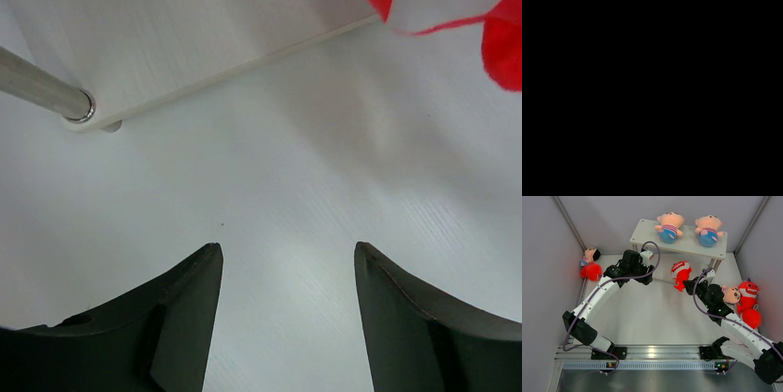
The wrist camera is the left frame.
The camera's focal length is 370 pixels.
side offset from the fingertips to the shelf leg near x=31, y=88: Left: 16.7 centimeters
forward distance from the jaw tips along the tool axis to the shelf leg near x=31, y=88: 12.8 centimeters
